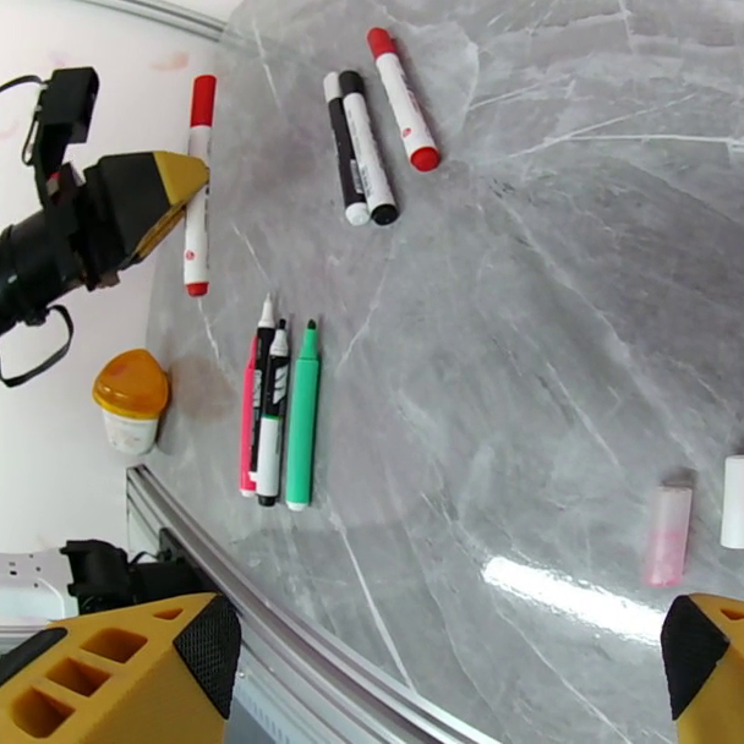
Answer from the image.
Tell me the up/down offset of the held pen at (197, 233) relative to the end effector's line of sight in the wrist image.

up: 3.6 centimetres

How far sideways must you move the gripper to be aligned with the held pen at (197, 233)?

left: 14.6 centimetres

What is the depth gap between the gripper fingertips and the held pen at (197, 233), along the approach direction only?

approx. 21.4 centimetres

